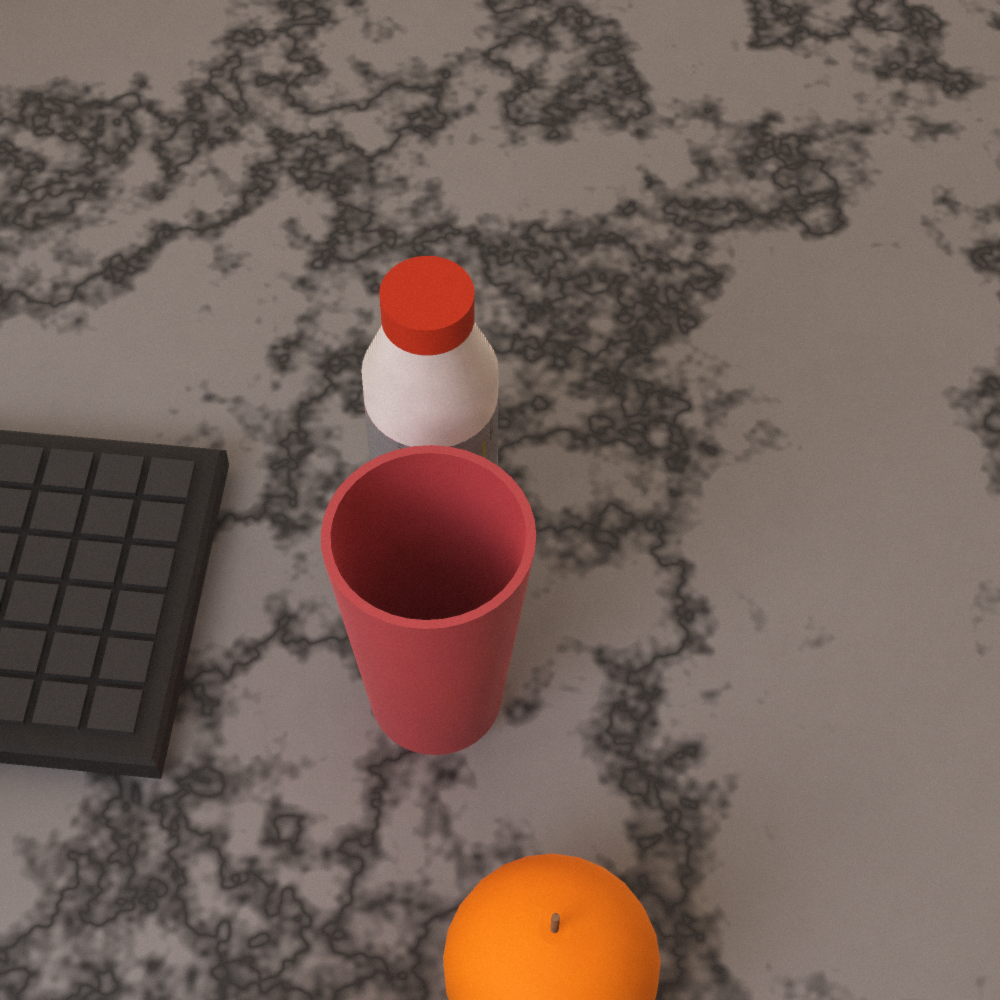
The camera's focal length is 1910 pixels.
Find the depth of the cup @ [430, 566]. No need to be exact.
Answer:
0.65 meters
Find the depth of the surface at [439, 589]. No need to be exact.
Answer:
0.66 meters
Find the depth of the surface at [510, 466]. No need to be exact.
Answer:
0.73 meters
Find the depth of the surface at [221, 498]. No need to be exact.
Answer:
0.71 meters
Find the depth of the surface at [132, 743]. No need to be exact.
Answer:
0.65 meters
